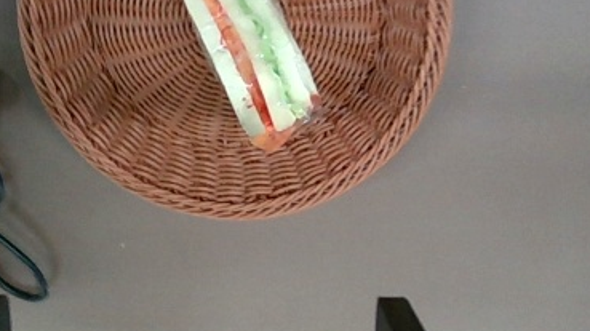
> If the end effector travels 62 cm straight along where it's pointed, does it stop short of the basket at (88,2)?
nope
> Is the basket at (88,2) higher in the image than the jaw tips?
Yep.
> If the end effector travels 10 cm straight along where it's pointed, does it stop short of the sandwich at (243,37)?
yep
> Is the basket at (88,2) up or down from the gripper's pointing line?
To aim directly at the basket at (88,2), the end effector must shift, in its own frame, up.
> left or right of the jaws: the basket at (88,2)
It's left for the basket at (88,2).
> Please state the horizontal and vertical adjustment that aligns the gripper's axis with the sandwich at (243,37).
Shift 13 mm to the right and 58 mm up.
